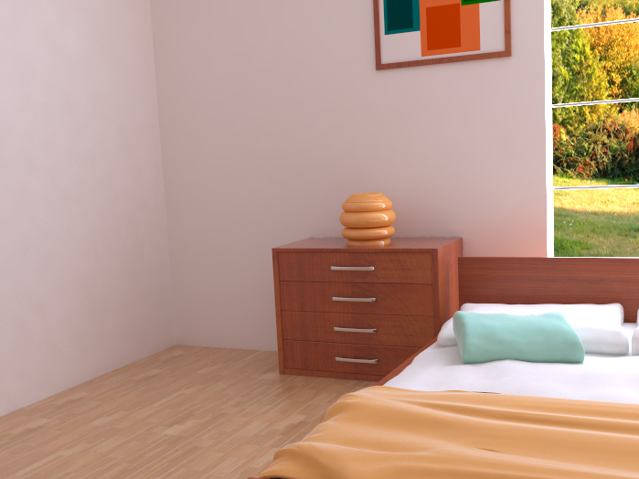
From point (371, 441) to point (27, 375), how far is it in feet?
6.98

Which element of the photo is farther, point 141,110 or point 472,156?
point 141,110

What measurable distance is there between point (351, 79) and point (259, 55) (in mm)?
538

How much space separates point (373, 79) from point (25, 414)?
88.5 inches

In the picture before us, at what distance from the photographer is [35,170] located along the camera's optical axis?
366 cm

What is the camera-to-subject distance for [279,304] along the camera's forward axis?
3.89 metres

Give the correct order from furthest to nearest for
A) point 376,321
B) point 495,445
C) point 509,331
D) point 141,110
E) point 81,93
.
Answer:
point 141,110
point 81,93
point 376,321
point 509,331
point 495,445

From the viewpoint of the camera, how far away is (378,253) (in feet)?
12.0

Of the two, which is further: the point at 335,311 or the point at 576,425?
the point at 335,311

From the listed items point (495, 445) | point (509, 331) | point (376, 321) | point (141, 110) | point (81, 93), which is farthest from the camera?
point (141, 110)

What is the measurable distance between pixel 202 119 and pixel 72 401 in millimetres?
1674

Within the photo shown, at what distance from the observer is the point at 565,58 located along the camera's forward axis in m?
5.55

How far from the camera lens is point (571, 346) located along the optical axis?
276 cm

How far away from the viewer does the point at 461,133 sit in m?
3.85

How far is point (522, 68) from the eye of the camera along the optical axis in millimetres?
3701

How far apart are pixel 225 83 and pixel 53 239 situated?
1.25m

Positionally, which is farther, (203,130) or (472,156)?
(203,130)

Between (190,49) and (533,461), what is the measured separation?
319cm

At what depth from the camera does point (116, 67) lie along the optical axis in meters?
4.20

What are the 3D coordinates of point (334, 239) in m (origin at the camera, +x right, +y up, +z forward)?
(0.07, 0.00, 4.09)

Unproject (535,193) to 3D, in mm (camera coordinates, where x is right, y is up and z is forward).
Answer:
(980, 209, 3741)

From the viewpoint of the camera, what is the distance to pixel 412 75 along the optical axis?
3.91m

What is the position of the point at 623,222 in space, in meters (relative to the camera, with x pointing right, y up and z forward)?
(2.05, 0.11, 5.56)
